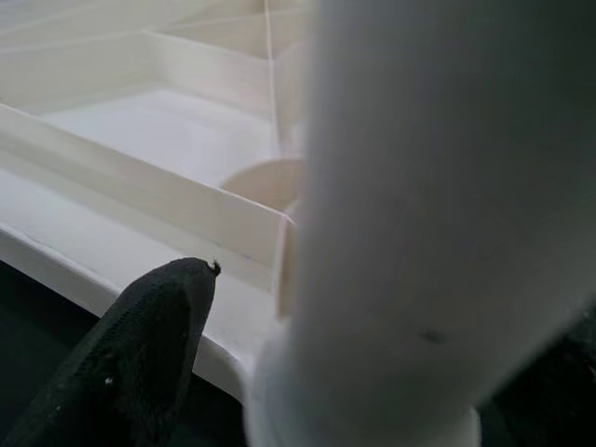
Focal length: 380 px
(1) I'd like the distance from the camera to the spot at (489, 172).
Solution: About 2.8 in
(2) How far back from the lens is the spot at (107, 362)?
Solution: About 2.4 in
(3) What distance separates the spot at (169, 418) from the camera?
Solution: About 2.9 in
